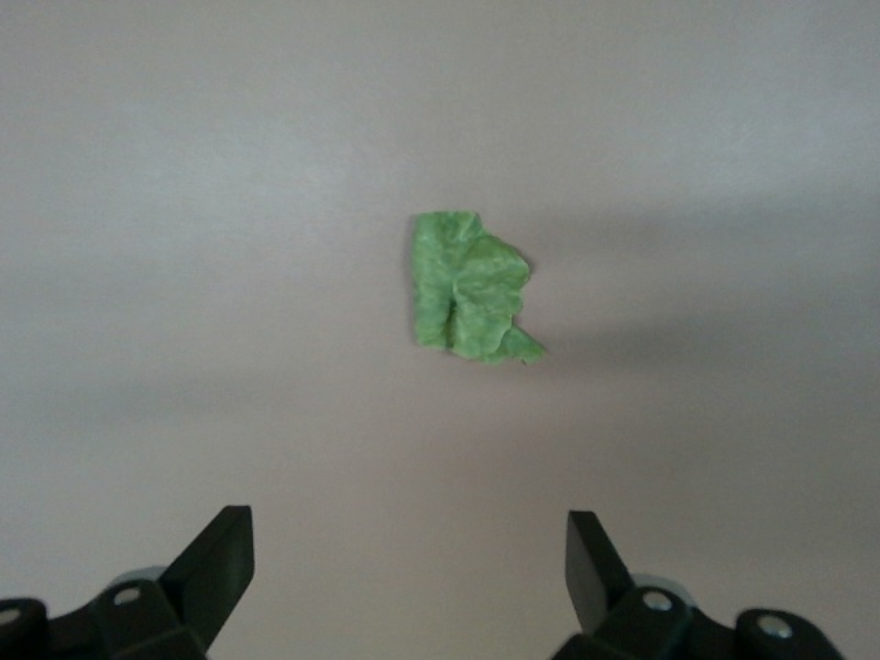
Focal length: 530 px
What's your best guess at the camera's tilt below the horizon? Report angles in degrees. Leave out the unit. 77
